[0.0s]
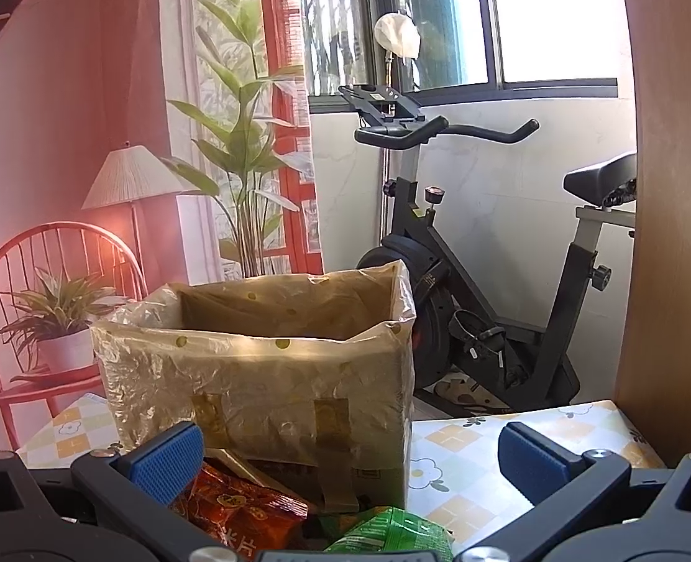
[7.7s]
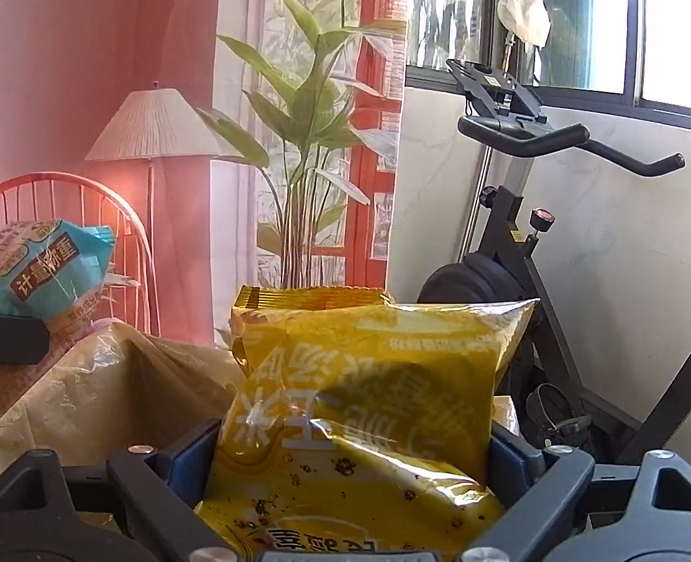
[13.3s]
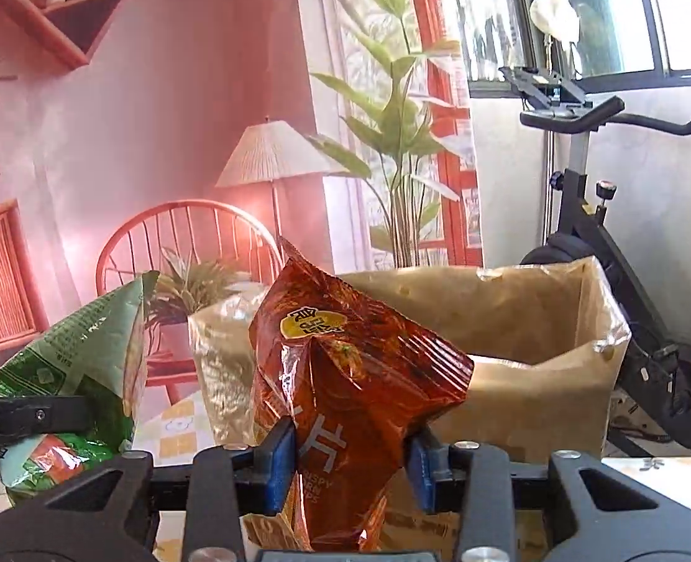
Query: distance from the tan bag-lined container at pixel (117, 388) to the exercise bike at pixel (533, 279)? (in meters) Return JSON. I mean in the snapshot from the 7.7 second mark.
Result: {"value_m": 0.822}
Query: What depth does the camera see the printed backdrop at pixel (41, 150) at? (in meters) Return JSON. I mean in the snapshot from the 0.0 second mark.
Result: {"value_m": 0.758}
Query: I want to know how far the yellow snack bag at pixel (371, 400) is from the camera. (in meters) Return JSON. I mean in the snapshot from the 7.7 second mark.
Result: {"value_m": 0.110}
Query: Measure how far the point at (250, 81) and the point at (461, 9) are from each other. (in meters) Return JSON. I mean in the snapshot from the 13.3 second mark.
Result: {"value_m": 1.000}
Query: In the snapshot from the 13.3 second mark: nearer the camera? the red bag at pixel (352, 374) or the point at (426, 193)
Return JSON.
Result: {"value": "red bag at pixel (352, 374)"}
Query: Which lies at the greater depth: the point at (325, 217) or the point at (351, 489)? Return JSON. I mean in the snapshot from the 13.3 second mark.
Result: {"value": "point at (325, 217)"}
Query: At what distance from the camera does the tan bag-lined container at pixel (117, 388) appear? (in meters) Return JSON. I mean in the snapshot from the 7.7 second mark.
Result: {"value_m": 0.295}
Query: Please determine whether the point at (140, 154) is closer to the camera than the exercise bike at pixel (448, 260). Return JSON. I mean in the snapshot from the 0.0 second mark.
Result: {"value": true}
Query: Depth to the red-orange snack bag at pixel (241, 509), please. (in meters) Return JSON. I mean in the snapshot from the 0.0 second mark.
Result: {"value_m": 0.325}
